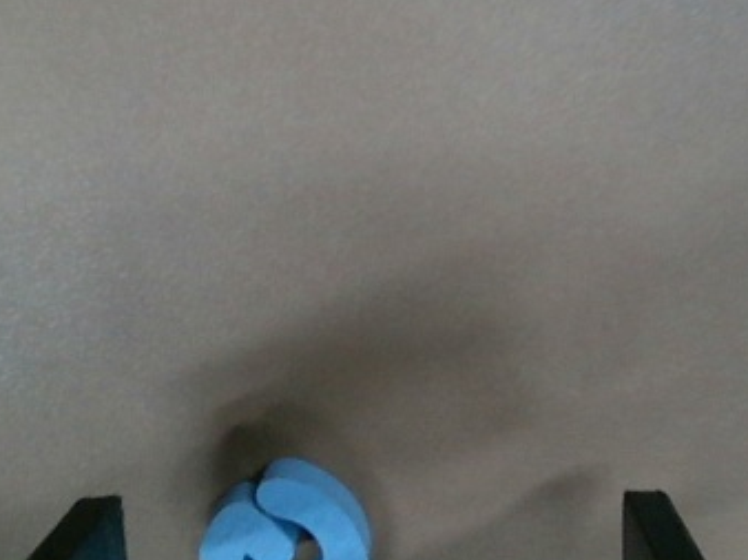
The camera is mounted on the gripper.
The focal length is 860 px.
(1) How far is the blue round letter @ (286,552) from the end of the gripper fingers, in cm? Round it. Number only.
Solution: 2
